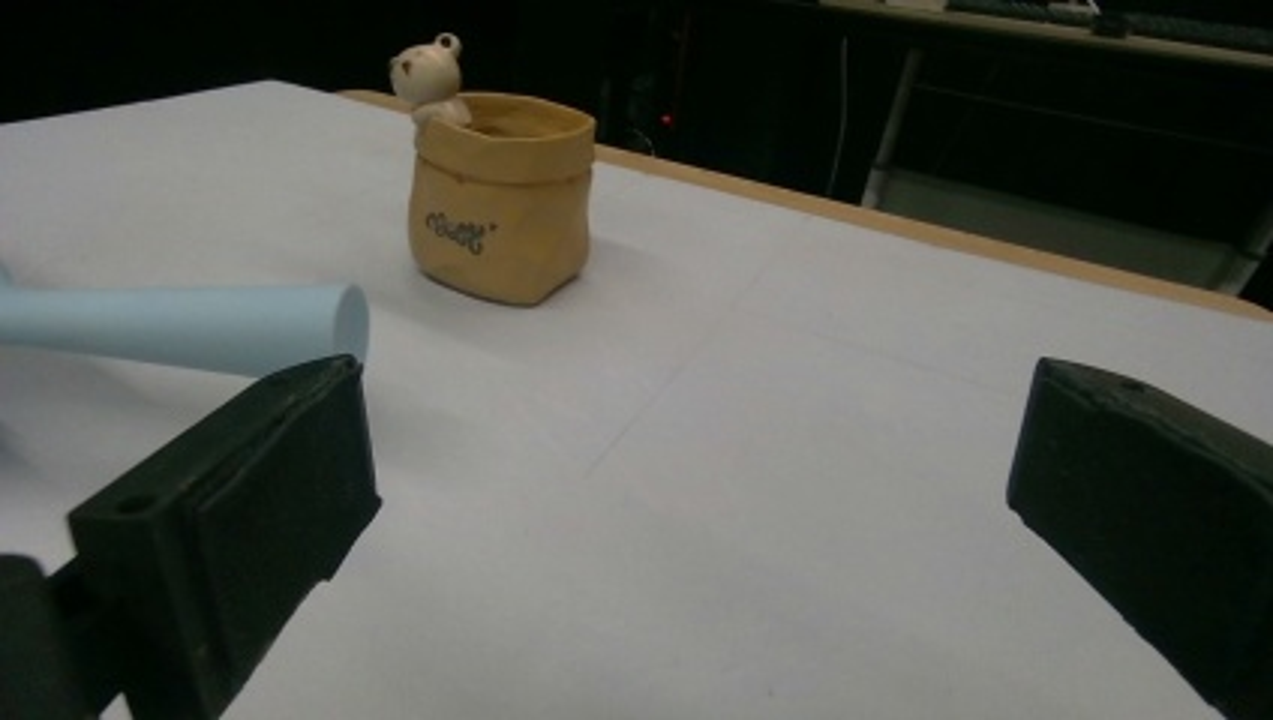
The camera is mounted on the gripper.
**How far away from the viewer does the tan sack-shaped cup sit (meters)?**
0.272 m.

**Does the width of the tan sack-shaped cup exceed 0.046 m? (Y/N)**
Y.

